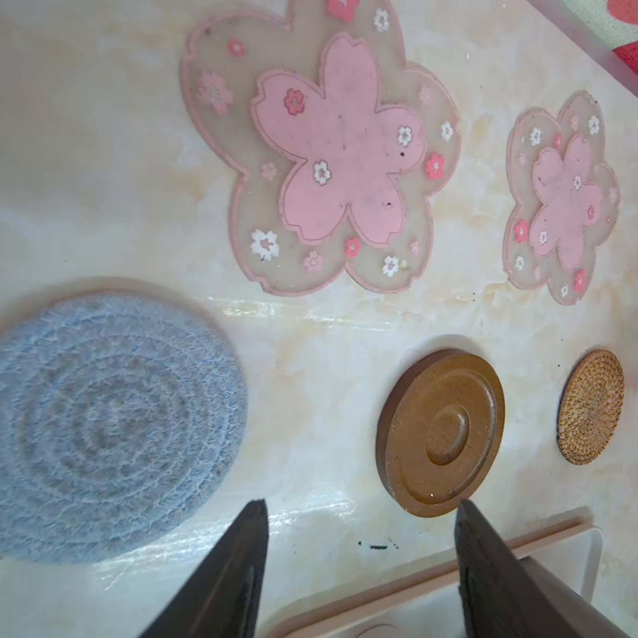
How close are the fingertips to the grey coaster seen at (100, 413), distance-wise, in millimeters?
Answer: 119
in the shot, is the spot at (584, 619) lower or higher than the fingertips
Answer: lower
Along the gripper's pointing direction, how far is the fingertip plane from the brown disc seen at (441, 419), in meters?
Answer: 0.127
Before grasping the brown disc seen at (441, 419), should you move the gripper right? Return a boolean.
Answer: true
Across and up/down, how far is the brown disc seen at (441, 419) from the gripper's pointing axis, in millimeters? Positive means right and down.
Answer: (58, 85)
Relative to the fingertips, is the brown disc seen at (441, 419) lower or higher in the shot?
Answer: higher
